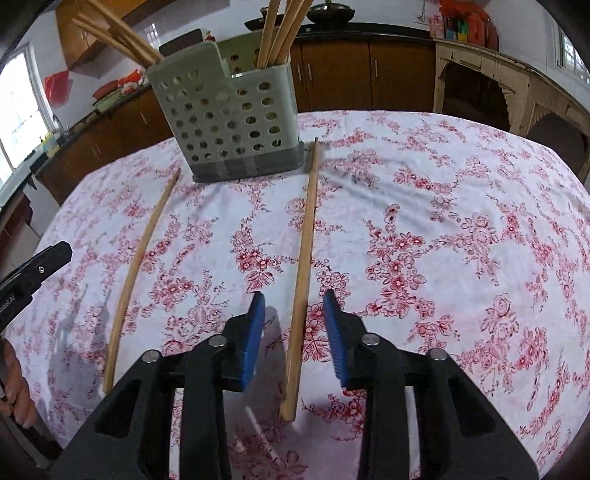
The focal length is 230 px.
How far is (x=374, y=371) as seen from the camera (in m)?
0.063

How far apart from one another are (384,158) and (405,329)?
178 millimetres

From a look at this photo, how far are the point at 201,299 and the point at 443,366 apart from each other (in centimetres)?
14.6

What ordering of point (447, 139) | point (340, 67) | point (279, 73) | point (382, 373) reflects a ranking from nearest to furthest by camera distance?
point (382, 373)
point (279, 73)
point (447, 139)
point (340, 67)

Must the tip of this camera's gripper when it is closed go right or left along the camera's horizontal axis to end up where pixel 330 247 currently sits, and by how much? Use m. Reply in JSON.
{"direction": "right", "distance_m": 0.024}

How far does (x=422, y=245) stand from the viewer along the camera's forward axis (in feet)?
0.478

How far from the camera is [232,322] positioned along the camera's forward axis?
92 millimetres

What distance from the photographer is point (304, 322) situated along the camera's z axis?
12.6 centimetres

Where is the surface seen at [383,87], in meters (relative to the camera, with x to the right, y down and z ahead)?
(0.526, -0.907, 1.058)

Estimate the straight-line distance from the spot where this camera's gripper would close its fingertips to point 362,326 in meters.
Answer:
0.050

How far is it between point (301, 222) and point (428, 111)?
151.6 centimetres

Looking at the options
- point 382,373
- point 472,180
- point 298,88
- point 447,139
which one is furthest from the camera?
point 298,88

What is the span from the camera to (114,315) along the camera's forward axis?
14.3 centimetres

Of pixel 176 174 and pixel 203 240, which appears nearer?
pixel 203 240

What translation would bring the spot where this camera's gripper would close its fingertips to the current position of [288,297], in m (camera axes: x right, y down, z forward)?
(-0.005, -0.001, 0.010)

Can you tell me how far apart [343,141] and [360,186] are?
9.0cm

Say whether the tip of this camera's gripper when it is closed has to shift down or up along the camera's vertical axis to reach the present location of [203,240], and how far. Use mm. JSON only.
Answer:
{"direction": "up", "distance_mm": 36}

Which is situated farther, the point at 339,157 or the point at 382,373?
the point at 339,157

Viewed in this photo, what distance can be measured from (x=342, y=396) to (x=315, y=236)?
4.27 inches

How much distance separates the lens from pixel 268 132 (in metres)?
0.192

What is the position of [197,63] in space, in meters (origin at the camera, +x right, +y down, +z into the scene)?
(-0.079, -0.143, 0.131)

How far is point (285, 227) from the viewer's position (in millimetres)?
175

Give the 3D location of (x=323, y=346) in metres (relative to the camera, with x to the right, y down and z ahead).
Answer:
(0.016, 0.059, 0.116)

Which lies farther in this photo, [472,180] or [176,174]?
[176,174]

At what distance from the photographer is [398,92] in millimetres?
1064

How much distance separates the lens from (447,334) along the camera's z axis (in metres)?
0.104

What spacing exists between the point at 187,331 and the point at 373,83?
4.746 feet
